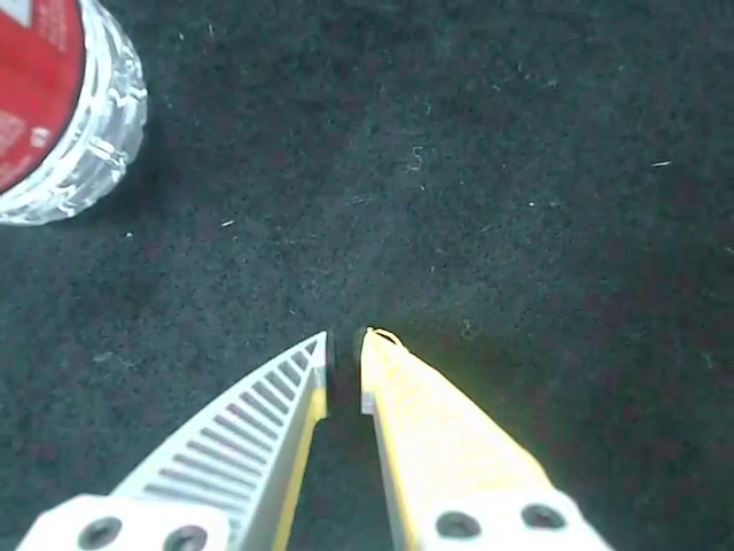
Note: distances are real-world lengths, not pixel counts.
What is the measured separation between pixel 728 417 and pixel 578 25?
10.7cm

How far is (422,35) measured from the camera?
0.136 metres

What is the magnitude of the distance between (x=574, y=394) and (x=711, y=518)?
0.157 ft

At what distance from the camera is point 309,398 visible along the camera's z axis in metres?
0.110

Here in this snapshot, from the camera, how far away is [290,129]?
0.447ft

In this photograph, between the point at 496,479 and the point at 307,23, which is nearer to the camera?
the point at 496,479

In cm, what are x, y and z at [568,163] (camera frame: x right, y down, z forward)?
(5.5, -2.7, 13.5)

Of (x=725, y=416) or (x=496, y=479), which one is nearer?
(x=496, y=479)

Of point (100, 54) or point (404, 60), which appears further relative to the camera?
point (404, 60)

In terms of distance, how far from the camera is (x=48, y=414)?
138 millimetres

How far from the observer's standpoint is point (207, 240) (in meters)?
0.137

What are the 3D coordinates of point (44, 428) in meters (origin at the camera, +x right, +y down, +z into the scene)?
(-0.082, 0.042, 0.137)

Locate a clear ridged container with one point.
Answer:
[63,109]

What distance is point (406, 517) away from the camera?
0.077 meters

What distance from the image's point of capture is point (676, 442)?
0.133 m

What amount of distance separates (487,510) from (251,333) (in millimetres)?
79

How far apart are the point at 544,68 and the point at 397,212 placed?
5.3 cm

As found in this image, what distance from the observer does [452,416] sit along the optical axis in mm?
98
